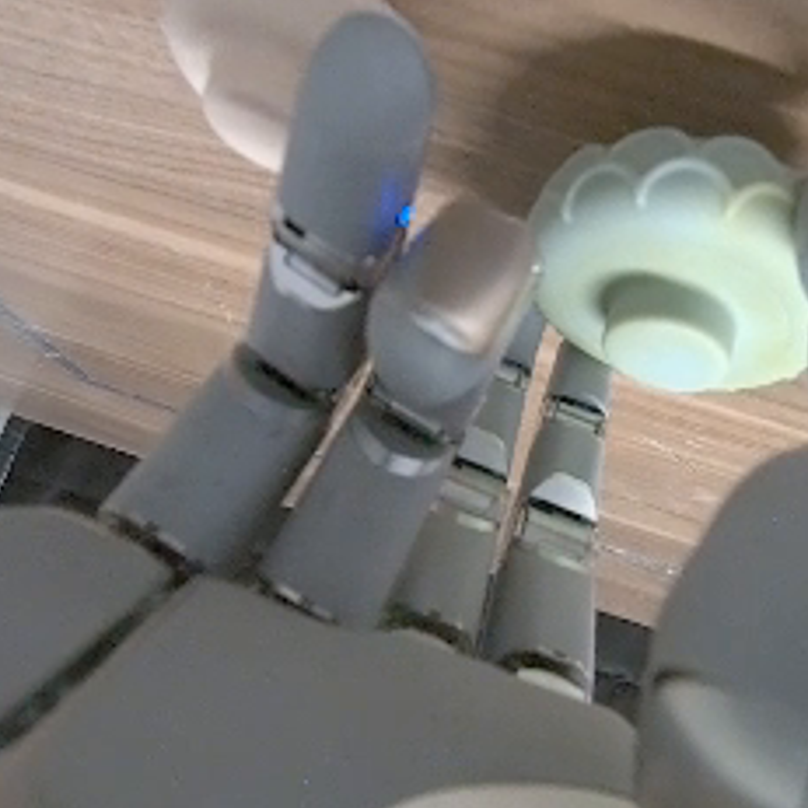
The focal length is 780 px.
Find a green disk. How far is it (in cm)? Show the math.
Position in the image: (666, 267)
Edges: (675, 131), (675, 393)
Size in pixels = 393 - 131 = 262 px
Real size ≈ 4.2 cm
Distance = focal length * real size / size in pixels = 780 * 4.2 / 262 = 12.5 cm
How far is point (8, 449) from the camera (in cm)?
80.5
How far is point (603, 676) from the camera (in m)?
0.725
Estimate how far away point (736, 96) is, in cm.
14.4
